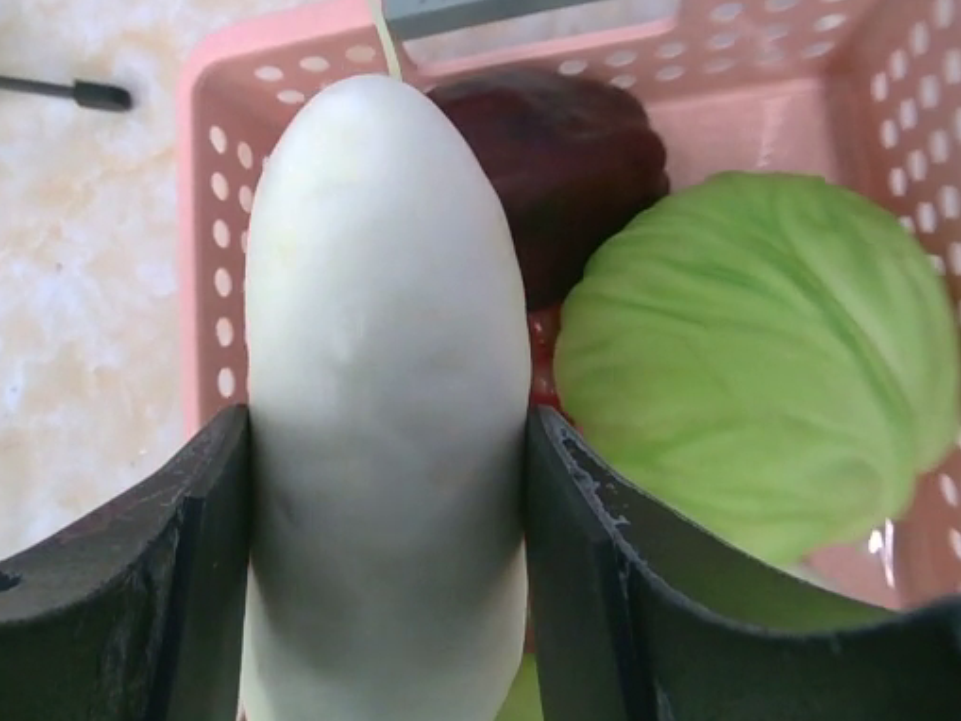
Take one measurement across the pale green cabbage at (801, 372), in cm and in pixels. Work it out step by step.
True size: about 9.0 cm
Endpoints: (599, 249), (941, 458)
Size in the image = sqrt((941 - 599)^2 + (458 - 249)^2) = 401 px
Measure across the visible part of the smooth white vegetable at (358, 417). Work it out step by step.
True size: about 4.5 cm
Endpoints: (252, 416), (524, 419)
Size in the image = sqrt((524 - 252)^2 + (419 - 416)^2) = 272 px
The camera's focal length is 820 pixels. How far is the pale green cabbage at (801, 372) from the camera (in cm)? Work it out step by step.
Distance from the camera = focal length * true size / size in the image = 820 * 9.0 / 401 = 18.4 cm
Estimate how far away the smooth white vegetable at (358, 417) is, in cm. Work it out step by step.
Distance from the camera = focal length * true size / size in the image = 820 * 4.5 / 272 = 13.6 cm
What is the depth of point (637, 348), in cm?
19.5
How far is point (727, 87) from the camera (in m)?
0.271
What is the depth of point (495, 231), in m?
0.139
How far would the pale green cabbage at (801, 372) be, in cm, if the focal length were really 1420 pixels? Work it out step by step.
Distance from the camera = focal length * true size / size in the image = 1420 * 9.0 / 401 = 31.9 cm
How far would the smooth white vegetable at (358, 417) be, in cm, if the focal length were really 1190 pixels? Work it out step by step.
Distance from the camera = focal length * true size / size in the image = 1190 * 4.5 / 272 = 19.7 cm
